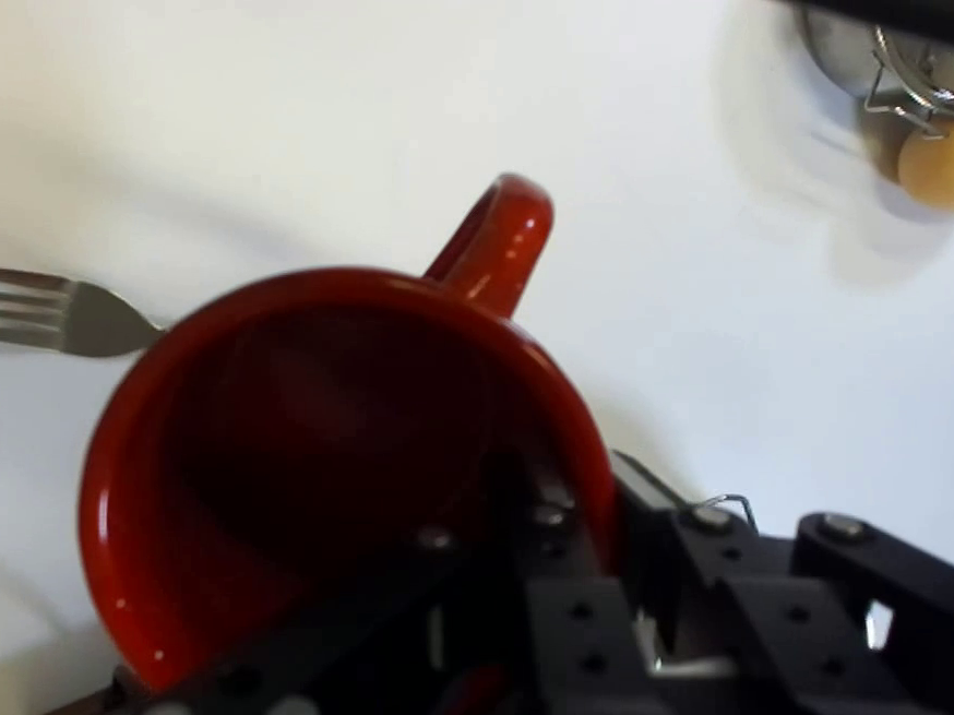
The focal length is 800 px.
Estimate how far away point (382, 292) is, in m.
0.133
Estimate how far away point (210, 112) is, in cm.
27.8
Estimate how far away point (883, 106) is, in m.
0.325
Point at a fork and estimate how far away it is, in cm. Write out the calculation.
Pixel: (62, 314)
Edges: (39, 347), (51, 275)
Apparent size = √((51 − 39)² + (347 − 275)²) = 73 px
True size ≈ 2.5 cm
Distance = focal length × true size ÷ apparent size = 800 × 2.5 ÷ 73 = 27.4 cm
